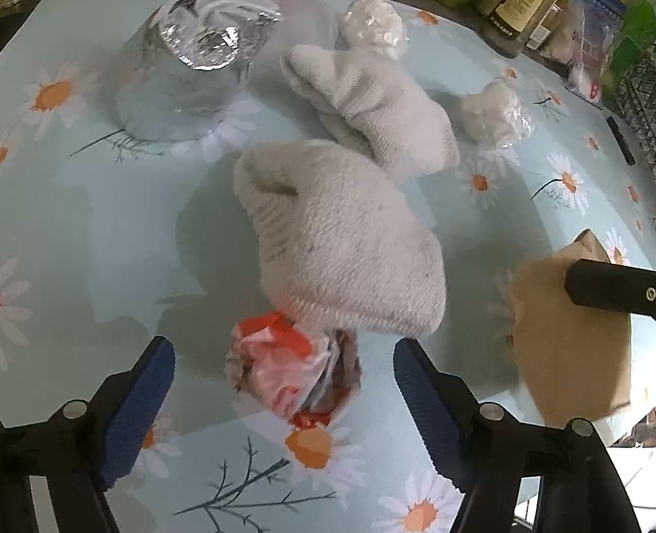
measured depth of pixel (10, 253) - 0.12 m.
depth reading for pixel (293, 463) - 0.13 m.
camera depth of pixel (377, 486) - 0.14 m.
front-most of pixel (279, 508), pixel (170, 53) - Pixel (170, 53).
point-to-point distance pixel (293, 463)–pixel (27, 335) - 0.14 m.
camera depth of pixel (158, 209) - 0.15 m.
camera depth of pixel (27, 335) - 0.11 m.
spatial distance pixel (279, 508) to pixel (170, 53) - 0.19 m.
